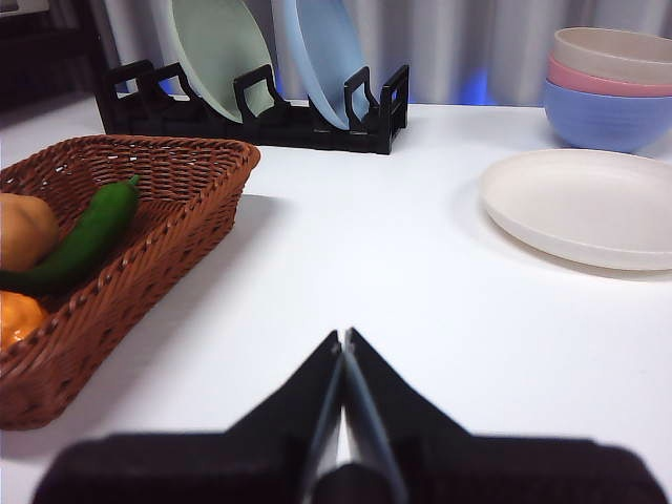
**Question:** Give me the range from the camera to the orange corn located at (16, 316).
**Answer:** 0.234 meters.

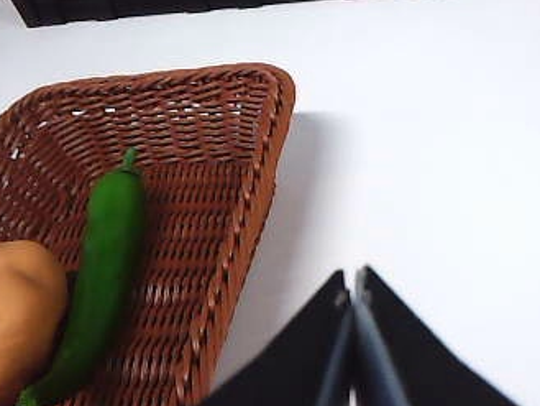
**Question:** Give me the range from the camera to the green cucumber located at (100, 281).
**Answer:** 0.395 meters.

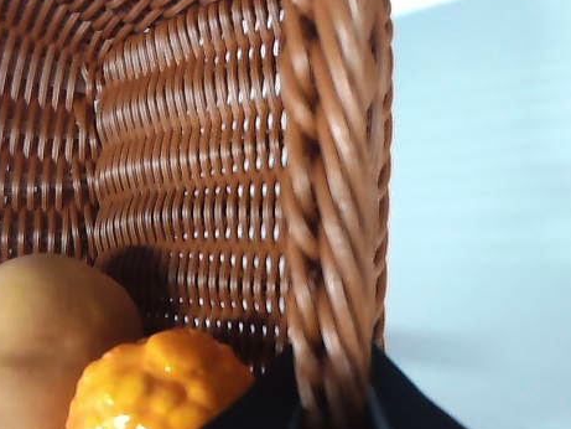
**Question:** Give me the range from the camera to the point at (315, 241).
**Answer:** 0.094 meters.

